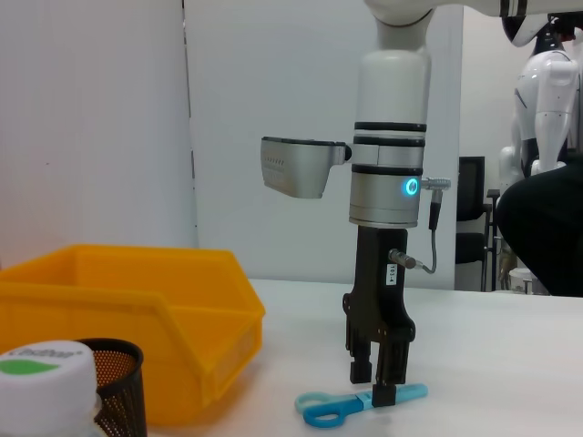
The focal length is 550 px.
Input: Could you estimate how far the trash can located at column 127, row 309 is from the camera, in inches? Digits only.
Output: 17.2
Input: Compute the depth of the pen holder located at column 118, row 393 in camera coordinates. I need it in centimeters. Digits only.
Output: 32.3
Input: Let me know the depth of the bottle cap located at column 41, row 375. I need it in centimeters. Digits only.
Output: 16.5
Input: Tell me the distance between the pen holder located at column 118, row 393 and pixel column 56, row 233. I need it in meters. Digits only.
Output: 0.307
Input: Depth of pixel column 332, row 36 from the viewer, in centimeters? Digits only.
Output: 78.2
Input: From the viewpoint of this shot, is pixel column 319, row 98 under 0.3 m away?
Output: no
